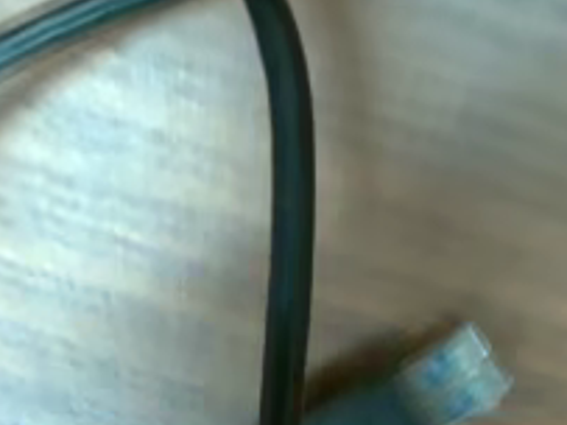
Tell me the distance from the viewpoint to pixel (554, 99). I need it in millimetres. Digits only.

135

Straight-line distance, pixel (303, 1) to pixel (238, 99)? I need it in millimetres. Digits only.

17

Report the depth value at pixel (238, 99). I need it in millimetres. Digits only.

137

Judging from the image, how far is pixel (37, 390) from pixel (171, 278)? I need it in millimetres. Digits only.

29

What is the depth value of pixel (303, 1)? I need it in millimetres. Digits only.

133

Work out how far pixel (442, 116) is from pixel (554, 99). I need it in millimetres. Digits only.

17

